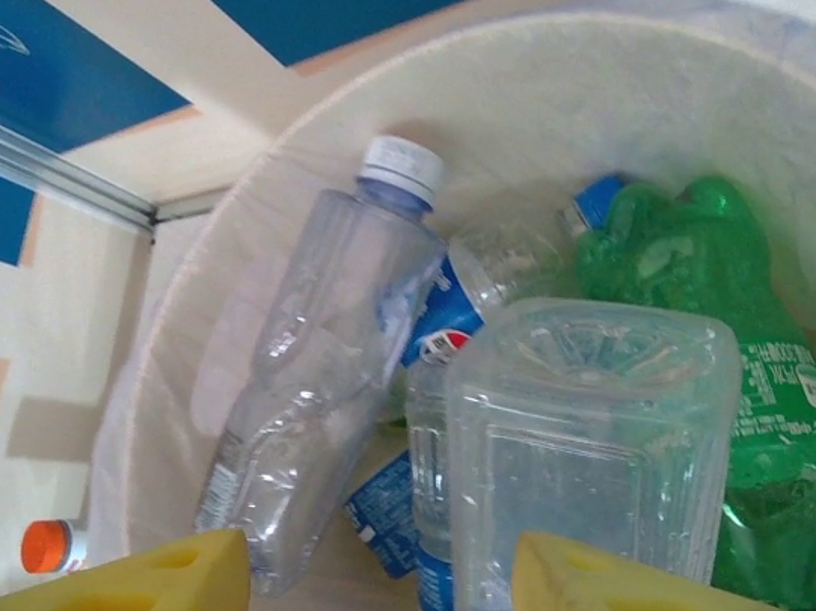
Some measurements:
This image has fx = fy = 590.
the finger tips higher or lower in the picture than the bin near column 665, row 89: Lower.
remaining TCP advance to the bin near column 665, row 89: 12 cm.
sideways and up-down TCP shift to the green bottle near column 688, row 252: Right: 10 cm and up: 1 cm.
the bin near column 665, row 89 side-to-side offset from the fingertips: Right: 8 cm.
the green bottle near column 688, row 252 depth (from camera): 19 cm.
